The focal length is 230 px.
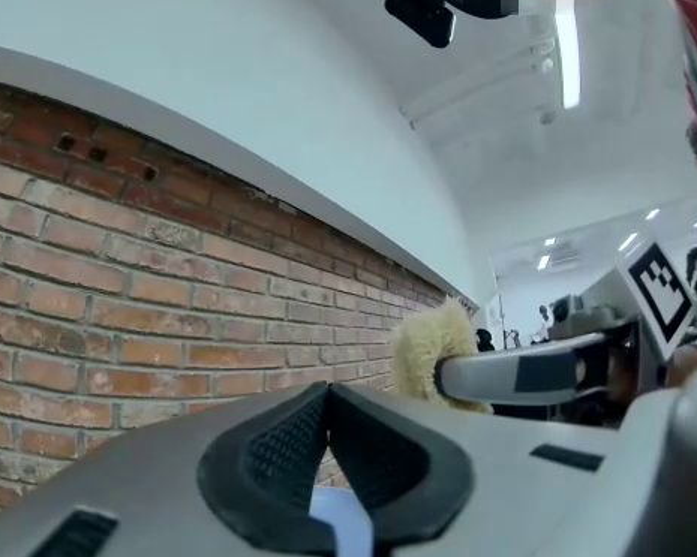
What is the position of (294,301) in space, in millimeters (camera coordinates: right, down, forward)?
(-147, 65, 607)

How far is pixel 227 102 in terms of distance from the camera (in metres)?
0.369

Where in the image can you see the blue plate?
(348,541)

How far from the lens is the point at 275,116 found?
480 millimetres

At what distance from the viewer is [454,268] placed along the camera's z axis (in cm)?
170.3

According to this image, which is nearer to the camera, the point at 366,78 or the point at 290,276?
the point at 290,276

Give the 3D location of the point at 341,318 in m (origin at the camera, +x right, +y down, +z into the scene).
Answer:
(-0.024, 0.133, 0.749)

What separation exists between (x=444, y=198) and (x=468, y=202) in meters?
1.219

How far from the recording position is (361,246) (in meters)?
0.939

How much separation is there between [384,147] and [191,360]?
1186 mm

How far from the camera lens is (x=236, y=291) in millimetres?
475

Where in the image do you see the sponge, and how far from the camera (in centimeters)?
(430, 352), 12.9 centimeters

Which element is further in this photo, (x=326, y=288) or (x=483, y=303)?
(x=483, y=303)

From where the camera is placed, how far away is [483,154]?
8.144 feet

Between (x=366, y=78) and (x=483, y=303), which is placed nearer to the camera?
(x=366, y=78)

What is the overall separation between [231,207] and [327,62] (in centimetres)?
91.2

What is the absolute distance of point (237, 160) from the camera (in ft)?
1.393

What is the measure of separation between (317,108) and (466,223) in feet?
9.518

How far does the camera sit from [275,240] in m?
0.589
